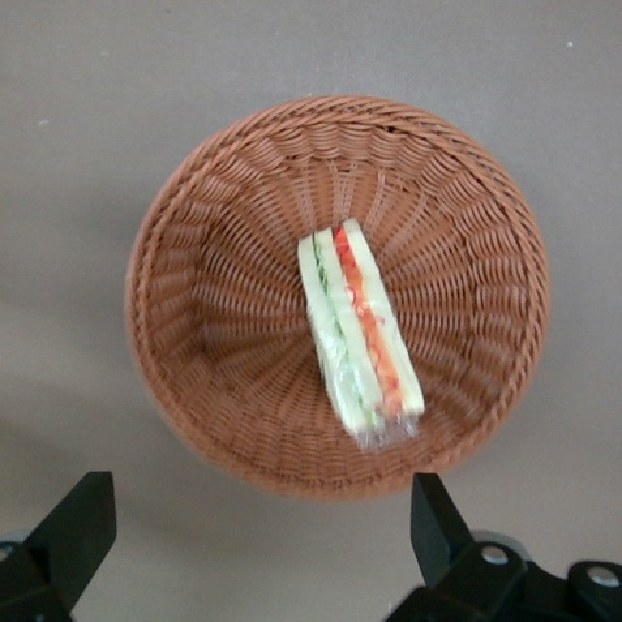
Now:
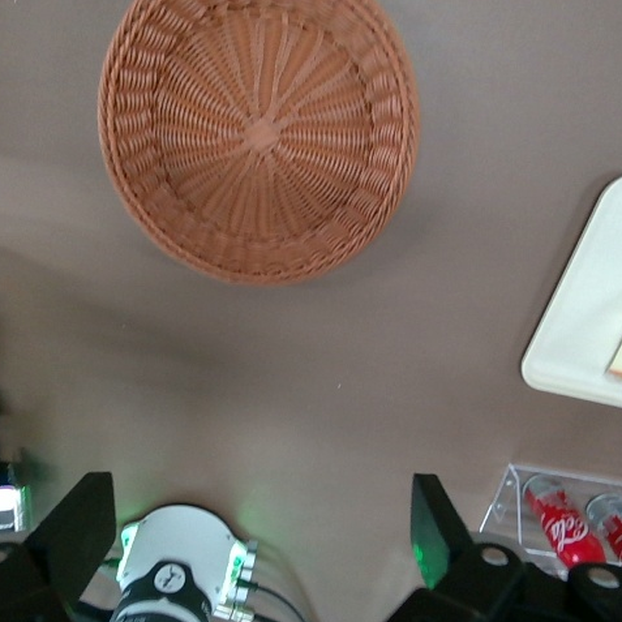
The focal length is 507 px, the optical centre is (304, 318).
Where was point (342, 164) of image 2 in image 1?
[431, 352]
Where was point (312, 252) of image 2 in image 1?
[385, 458]
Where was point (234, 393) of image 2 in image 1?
[253, 605]
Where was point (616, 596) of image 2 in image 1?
on the gripper
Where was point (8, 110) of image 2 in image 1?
[13, 247]
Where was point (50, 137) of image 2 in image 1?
[60, 283]
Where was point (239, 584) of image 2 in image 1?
out of view
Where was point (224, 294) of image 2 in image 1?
[258, 487]
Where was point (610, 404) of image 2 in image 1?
out of view
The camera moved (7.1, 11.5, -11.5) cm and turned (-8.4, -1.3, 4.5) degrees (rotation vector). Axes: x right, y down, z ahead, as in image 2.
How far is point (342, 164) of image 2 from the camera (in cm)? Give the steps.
Match in image 1: (431, 352)
Lens distortion: small
Corrected for the turn = (431, 352) rotated by (8.4, 1.3, -4.5) degrees = (443, 267)
Disparity in y = 267 - 164 = 103 px
Pixels from centre = 267 - 318 = -51 px
Depth = (focal length * move down - pixels from centre * move ahead) / disparity = (507 * 11.5 - (-51) * (-11.5)) / 103 = (5830.5 - 586.5) / 103 = 5244 / 103 = 50.9 cm
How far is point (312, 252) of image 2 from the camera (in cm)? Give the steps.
Match in image 1: (385, 458)
Lens distortion: small
Corrected for the turn = (385, 458) rotated by (8.4, 1.3, -4.5) degrees = (402, 374)
Disparity in y = 374 - 252 = 122 px
Pixels from centre = 374 - 318 = 56 px
Depth = (focal length * move down - pixels from centre * move ahead) / disparity = (507 * 11.5 - 56 * (-11.5)) / 122 = (5830.5 - (-644)) / 122 = 6474.5 / 122 = 53.1 cm
